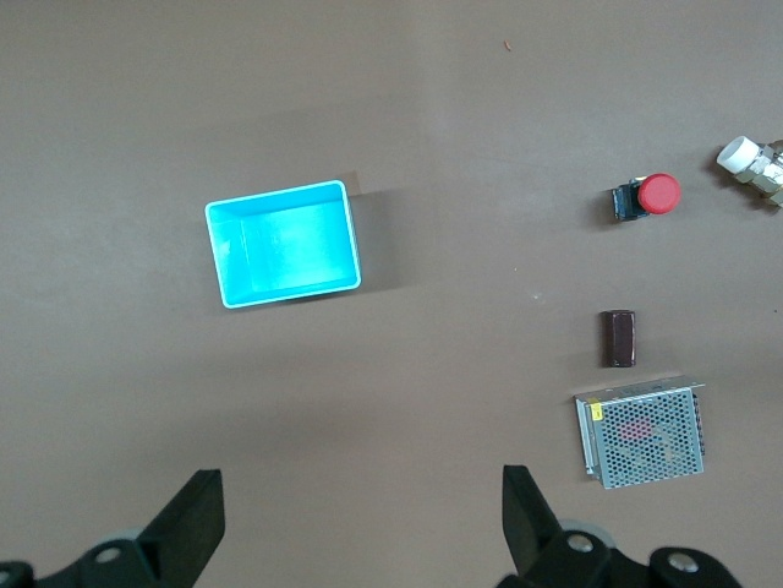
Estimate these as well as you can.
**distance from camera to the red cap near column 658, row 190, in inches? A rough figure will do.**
18 inches

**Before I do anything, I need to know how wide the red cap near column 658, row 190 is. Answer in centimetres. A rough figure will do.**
4 centimetres

